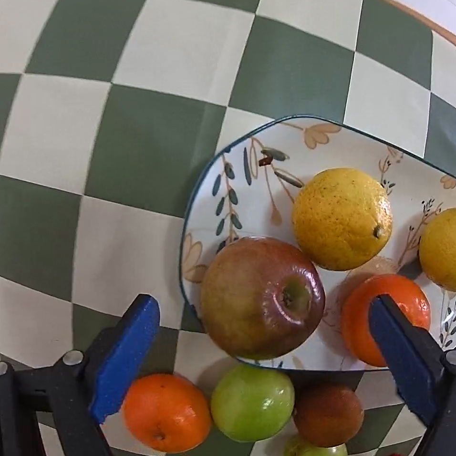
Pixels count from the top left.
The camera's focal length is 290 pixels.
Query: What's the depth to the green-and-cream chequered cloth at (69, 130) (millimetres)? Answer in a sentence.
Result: The green-and-cream chequered cloth at (69, 130) has a depth from the camera of 159 millimetres.
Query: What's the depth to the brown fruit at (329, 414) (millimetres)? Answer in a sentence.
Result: The brown fruit at (329, 414) has a depth from the camera of 172 millimetres.
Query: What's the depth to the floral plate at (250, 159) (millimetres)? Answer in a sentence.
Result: The floral plate at (250, 159) has a depth from the camera of 166 millimetres.
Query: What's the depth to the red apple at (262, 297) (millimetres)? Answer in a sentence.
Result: The red apple at (262, 297) has a depth from the camera of 130 millimetres.
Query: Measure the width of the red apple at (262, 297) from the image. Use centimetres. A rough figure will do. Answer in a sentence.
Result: Side to side, the width of the red apple at (262, 297) is about 6 centimetres.
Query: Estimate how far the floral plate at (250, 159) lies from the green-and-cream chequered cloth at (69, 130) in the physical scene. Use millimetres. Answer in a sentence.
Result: distance from the green-and-cream chequered cloth at (69, 130) to the floral plate at (250, 159) is roughly 125 millimetres
